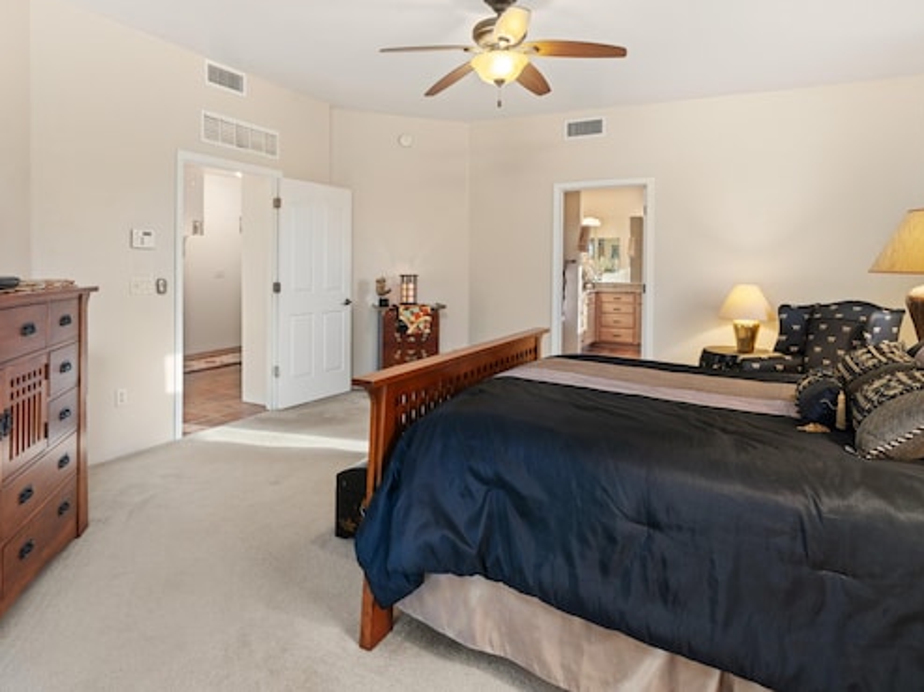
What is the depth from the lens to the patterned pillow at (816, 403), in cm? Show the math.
Opposite edges: (820, 370), (820, 427)
Physical size across the line of sight ≈ 17.8 cm
Size in the image = 427 - 370 = 57 px
Focal length ≈ 570 px
Depth = focal length · physical size / size in the image = 570 · 17.8 / 57 = 178.0 cm
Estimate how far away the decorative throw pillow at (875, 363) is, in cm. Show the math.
Opposite edges: (835, 370), (907, 351)
Physical size across the line of sight ≈ 25.2 cm
Size in the image = √((907 - 835)² + (370 - 351)²) = 74 px
Depth = focal length · physical size / size in the image = 570 · 25.2 / 74 = 194.1 cm
